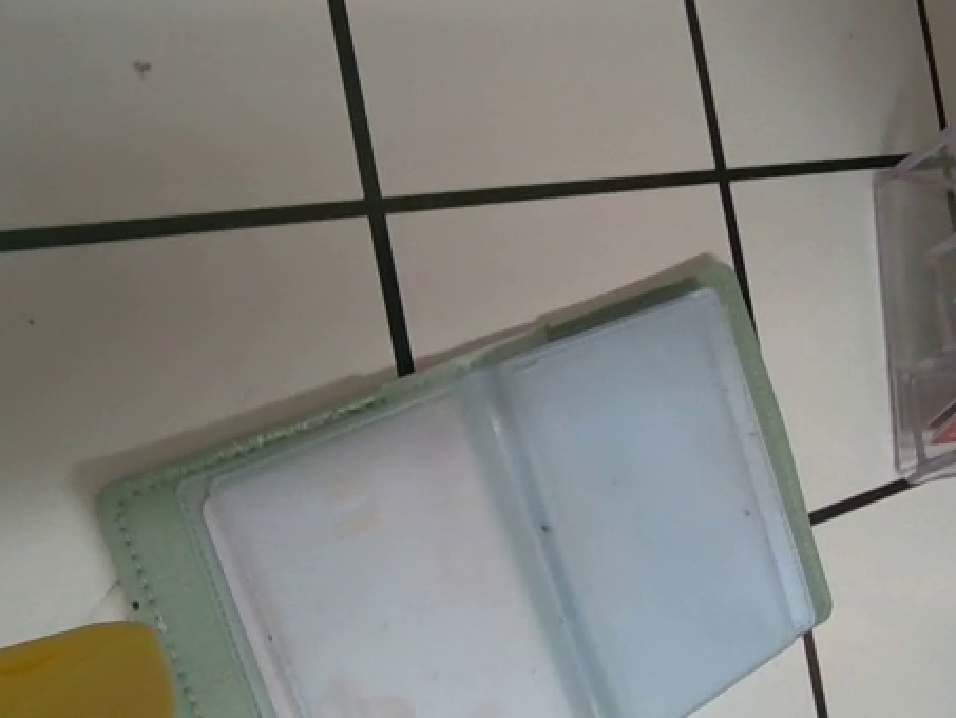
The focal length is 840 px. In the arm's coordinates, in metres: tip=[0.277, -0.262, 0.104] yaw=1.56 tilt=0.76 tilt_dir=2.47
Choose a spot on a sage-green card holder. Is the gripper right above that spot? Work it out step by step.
Sage-green card holder: at (433, 596)
Spot straight below the gripper: (352, 570)
Offset right in the picture ≈ 0.018 m
Offset up in the picture ≈ -0.006 m
Picture right, in the arm's axes = (cos(yaw), sin(yaw)) = (cos(1.56), sin(1.56)) = (0.011, 1.000)
Picture up, in the arm's axes = (-sin(yaw), cos(yaw)) = (-1.000, 0.011)
Move = offset right · picture right + offset up · picture up = 0.018 · (0.011, 1.000) + (-0.006) · (-1.000, 0.011) = (0.006, 0.018) m
Target = tip + move = (0.277, -0.262) + (0.006, 0.018) = (0.283, -0.244) m
Length of the move = √(0.006² + 0.018²) = 0.019 m
Lined up (within 0.02 m)? 0.019 < 0.02, so yes
